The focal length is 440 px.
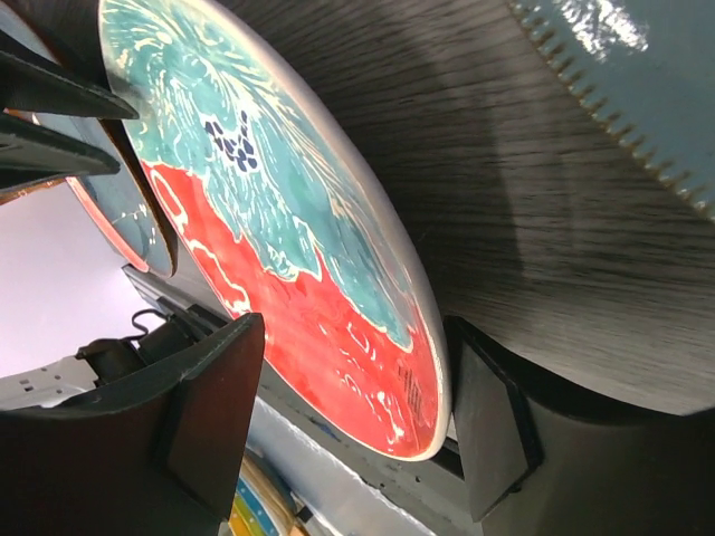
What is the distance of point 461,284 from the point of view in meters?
0.150

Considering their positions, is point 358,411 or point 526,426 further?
point 358,411

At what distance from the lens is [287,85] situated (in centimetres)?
9.9

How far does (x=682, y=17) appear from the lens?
6.0 centimetres

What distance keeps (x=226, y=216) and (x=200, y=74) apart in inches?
3.21

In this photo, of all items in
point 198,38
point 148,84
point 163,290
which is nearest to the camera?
point 198,38

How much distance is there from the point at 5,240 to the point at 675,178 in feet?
2.916

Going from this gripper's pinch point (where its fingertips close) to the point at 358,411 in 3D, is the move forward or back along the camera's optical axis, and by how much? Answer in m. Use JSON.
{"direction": "forward", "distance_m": 0.057}

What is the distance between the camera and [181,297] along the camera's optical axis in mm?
555

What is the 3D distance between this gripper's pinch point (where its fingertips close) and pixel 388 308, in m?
0.014

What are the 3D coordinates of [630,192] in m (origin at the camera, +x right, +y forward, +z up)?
(0.058, 0.093, 0.016)

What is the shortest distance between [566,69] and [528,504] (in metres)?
0.072

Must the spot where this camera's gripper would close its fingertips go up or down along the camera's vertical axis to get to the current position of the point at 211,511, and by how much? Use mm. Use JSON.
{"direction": "down", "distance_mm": 37}

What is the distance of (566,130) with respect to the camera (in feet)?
0.312

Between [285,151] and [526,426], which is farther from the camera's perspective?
[285,151]

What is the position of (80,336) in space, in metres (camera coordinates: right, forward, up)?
(-0.511, 0.797, -0.127)

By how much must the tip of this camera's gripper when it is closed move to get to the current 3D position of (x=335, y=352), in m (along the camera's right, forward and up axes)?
(-0.009, 0.063, -0.023)

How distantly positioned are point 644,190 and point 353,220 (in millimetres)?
83

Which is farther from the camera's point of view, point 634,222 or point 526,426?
point 634,222

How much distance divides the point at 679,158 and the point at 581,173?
0.035m

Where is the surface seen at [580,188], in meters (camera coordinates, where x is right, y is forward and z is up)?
(0.051, 0.100, 0.018)

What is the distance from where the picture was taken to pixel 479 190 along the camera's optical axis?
0.398 feet

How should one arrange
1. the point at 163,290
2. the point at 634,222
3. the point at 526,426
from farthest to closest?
the point at 163,290 > the point at 634,222 > the point at 526,426

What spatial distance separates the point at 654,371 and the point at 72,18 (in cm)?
34.9

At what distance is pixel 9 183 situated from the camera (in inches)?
7.84

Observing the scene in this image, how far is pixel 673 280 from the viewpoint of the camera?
3.82 inches

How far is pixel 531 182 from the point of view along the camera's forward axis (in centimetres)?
10.9
